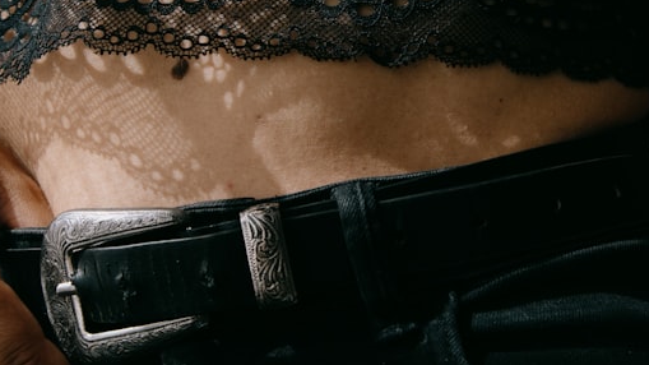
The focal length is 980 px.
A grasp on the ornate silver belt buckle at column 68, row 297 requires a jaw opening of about 52 mm.
